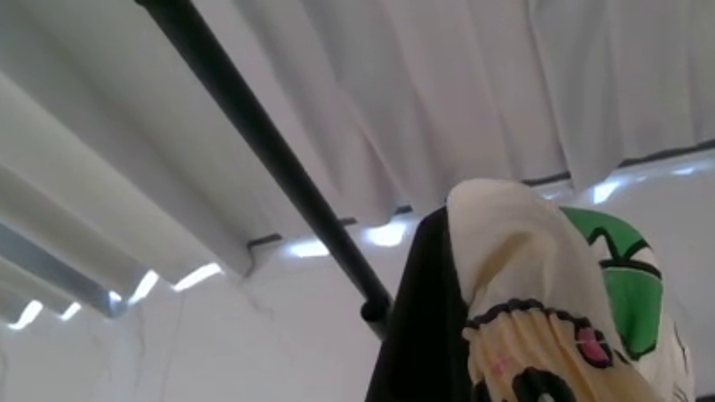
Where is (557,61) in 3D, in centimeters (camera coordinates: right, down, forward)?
(40.9, -28.3, 115.1)

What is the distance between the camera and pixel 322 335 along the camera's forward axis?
1407 mm

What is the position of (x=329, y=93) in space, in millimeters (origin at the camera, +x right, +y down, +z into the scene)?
(-52, -225, 1242)

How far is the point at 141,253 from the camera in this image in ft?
5.03

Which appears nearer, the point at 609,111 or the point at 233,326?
the point at 609,111

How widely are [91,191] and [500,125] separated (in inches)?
37.14

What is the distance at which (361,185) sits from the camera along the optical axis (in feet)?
4.71

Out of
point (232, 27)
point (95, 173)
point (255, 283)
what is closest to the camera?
point (232, 27)

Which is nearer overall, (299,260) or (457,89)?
(457,89)

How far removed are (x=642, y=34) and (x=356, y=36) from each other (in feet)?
1.90

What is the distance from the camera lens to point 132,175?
1.30m

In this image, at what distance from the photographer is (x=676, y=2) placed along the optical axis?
108.5 cm

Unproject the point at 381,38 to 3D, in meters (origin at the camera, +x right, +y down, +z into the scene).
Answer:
(0.053, -0.323, 1.170)

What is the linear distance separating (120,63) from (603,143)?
1046 millimetres

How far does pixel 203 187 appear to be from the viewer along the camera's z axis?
1469mm

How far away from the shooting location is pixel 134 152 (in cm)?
129.9

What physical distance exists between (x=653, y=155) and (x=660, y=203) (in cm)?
12.9

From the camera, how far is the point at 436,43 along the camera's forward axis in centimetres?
118.4

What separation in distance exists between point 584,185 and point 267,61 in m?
0.78

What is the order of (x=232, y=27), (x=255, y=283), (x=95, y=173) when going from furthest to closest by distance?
(x=255, y=283)
(x=95, y=173)
(x=232, y=27)

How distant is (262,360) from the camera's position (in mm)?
1422

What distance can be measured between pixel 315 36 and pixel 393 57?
6.71 inches
